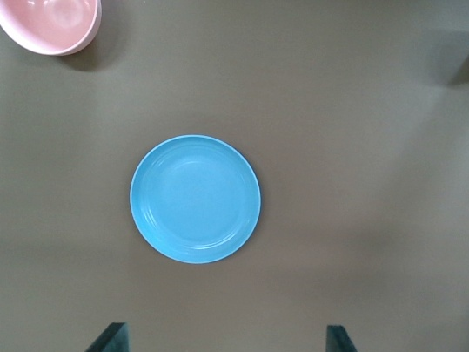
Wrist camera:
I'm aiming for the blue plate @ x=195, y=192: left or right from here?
left
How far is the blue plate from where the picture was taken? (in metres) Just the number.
0.533
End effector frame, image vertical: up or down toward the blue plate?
up
